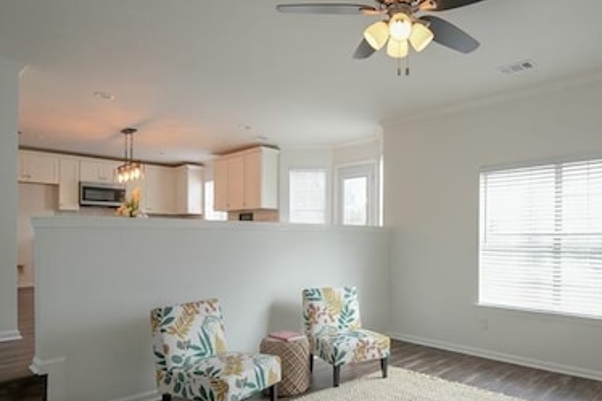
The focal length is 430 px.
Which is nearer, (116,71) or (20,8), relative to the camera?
(20,8)

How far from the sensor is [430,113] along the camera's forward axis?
16.5 ft

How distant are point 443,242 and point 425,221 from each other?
1.19ft

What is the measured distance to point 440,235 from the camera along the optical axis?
15.9 ft

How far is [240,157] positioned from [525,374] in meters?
5.52

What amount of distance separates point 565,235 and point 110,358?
3982 millimetres

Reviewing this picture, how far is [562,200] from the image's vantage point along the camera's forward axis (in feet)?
12.4

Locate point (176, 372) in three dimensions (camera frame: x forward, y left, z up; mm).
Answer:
(3072, 814, -1183)

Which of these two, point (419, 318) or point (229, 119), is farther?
point (229, 119)

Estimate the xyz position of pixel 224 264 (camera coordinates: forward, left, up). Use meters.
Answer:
(4.04, 0.64, -0.59)

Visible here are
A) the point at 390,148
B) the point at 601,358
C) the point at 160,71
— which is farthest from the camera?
the point at 390,148

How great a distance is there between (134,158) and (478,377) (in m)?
7.29

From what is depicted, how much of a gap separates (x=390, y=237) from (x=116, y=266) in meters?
3.17

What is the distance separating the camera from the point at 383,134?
5.68 metres

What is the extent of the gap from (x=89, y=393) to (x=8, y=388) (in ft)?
1.56

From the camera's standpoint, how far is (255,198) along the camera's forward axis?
23.8ft

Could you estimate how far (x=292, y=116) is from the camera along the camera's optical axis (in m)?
5.66

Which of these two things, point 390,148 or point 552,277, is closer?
point 552,277

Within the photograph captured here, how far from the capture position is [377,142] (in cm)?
648

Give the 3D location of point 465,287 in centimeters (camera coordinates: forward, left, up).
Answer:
(452, -185, -97)

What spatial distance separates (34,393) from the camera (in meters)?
3.09

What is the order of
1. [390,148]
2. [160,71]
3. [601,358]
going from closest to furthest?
[601,358]
[160,71]
[390,148]

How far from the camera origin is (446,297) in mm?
4714
